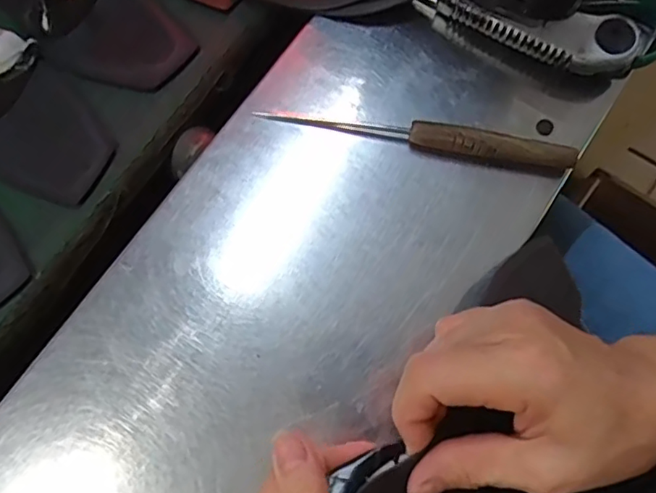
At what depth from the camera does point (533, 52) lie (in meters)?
0.36

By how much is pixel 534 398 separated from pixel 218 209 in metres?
0.21

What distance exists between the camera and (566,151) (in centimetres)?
34.2

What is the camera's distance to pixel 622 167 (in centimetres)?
125.0

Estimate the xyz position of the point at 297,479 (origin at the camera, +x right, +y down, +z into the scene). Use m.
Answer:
(-0.013, 0.098, 0.239)

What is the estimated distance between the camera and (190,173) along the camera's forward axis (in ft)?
1.18

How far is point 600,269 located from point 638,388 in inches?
9.02

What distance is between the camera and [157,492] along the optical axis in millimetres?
302

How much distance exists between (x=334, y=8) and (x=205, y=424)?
280mm

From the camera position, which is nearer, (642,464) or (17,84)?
(642,464)

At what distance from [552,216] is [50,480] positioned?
1.298 feet

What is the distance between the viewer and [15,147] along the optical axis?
0.39m

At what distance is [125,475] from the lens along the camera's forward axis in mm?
304

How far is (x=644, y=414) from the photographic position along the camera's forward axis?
0.23 metres

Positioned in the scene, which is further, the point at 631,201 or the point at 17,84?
the point at 631,201

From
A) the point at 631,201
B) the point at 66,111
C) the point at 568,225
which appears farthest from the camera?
the point at 631,201

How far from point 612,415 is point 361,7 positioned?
0.962ft

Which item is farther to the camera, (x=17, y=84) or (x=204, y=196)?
(x=17, y=84)

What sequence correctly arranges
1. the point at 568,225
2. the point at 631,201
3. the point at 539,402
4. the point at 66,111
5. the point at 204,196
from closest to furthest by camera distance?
1. the point at 539,402
2. the point at 204,196
3. the point at 66,111
4. the point at 568,225
5. the point at 631,201

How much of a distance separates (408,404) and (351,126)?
7.51 inches

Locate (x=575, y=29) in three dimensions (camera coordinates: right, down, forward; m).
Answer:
(0.154, -0.135, 0.354)

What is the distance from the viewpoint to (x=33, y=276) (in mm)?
360

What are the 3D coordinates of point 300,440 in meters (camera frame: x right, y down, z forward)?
(-0.012, 0.084, 0.248)
